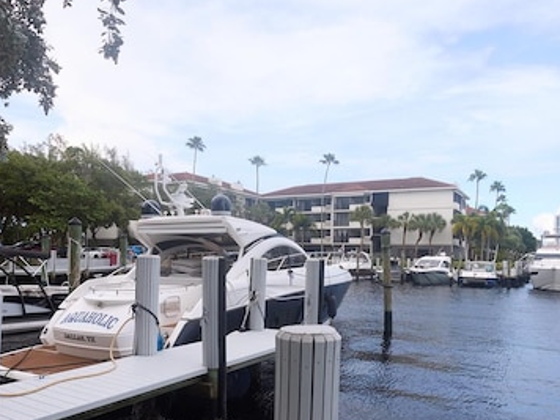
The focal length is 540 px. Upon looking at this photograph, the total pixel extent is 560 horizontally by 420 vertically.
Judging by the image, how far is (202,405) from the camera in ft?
23.9

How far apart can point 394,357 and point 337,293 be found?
223cm

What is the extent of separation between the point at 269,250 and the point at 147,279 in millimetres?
4225

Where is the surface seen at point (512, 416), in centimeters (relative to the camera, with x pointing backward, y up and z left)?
(-865, -336, -376)

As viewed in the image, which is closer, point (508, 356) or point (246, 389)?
point (246, 389)

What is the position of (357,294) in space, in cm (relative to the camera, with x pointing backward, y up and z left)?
(-3429, -550, -496)

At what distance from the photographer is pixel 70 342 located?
772 cm

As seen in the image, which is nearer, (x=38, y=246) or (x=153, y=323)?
(x=153, y=323)

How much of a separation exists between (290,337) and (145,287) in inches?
191

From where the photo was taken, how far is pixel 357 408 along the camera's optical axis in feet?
29.3

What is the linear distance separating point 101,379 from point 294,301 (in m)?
5.74

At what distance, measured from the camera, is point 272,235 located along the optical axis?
1155 cm

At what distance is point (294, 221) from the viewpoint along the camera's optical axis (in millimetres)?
72101

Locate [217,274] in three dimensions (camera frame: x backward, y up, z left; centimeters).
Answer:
(-690, -85, 81)

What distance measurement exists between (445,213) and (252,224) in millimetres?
65000

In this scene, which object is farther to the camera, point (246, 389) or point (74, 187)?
point (74, 187)

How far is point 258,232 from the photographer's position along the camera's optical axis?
11077 mm

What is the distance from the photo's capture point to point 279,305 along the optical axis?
10.8 m

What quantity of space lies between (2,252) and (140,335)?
5245mm

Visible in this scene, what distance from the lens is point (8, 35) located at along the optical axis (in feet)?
10.8

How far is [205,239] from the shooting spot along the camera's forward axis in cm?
1090

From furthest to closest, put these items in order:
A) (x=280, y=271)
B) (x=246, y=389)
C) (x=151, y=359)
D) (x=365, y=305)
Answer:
(x=365, y=305) > (x=280, y=271) > (x=246, y=389) > (x=151, y=359)

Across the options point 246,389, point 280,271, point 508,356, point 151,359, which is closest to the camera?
point 151,359
